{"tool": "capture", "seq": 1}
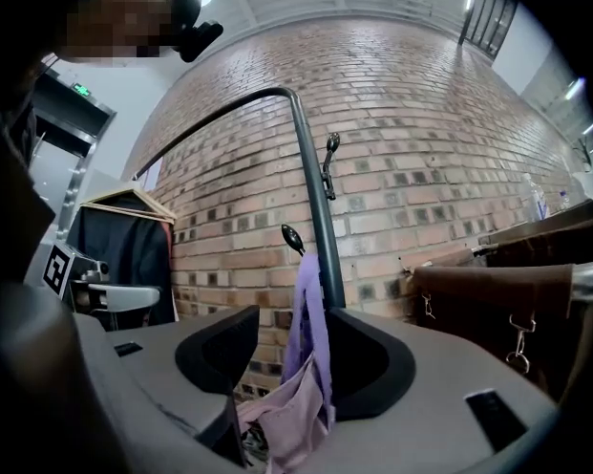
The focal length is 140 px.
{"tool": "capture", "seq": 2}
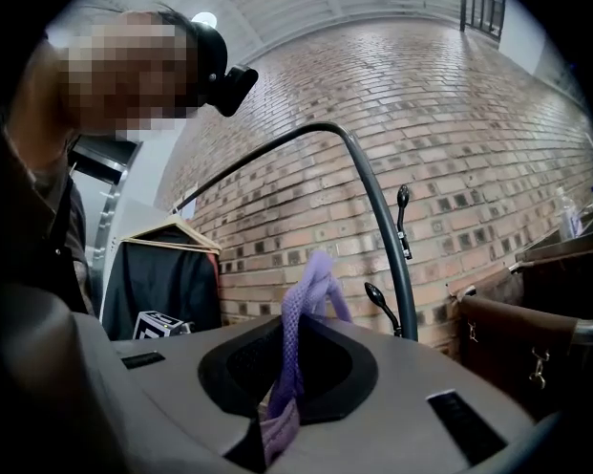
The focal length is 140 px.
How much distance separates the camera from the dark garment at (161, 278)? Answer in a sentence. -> I'd say 44.3 cm.
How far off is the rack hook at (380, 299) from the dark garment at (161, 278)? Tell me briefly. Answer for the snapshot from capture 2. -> Roughly 71.8 cm.
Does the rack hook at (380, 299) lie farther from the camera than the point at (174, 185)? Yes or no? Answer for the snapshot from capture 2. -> no
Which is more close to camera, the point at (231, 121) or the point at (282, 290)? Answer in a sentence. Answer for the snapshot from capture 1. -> That's the point at (282, 290).
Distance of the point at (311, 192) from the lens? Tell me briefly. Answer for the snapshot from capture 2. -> Estimated at 52.5 cm.
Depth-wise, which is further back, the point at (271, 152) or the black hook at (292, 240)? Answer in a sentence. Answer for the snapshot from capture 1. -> I think the point at (271, 152).
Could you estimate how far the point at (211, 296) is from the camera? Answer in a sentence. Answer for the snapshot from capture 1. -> The camera is 45.9 cm from the point at (211, 296).
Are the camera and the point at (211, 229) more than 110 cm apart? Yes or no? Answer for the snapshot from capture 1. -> no
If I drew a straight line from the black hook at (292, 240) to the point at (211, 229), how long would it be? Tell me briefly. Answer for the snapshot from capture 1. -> Estimated: 45.1 cm.
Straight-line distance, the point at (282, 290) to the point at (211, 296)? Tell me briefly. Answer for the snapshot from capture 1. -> Close to 27.9 cm.
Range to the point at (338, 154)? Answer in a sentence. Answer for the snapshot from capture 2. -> The camera is 51.2 cm from the point at (338, 154).
